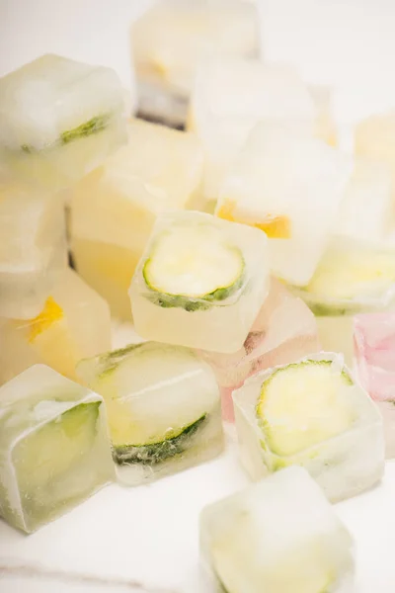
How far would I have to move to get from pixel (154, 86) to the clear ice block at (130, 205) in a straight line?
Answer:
approx. 0.077 meters
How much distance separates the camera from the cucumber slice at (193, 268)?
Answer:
approx. 0.290 meters
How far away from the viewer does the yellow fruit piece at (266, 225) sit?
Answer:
approx. 0.304 meters
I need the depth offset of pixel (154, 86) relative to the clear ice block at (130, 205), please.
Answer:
approx. 0.068 meters
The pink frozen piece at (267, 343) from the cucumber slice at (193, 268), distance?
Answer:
approx. 0.023 meters
